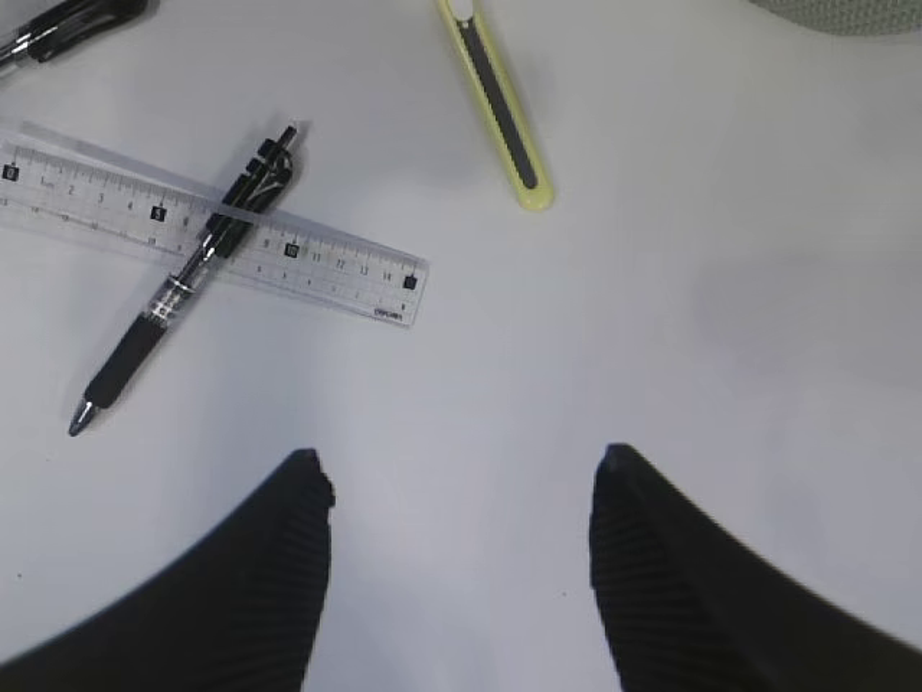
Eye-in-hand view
Only counting the approach direction, the yellow utility knife is forward of the fingertip plane by 20.2 cm.
On the wrist cam picture, the ruler is away from where the fingers aim, vertically, by 0.6 cm up.
Measured along the approach axis, the fingertips are short of the ruler by 16.0 cm.
The left/right displacement of the pen at (261, 186) relative to the tool tip is 7.3 cm to the left.
To bring the jaws onto the yellow utility knife vertically in the wrist view, the gripper should travel 4.0 cm up.
From the lens, the pen at (261, 186) is about 27.8 cm away.
In this image, the ruler sits on the gripper's left.
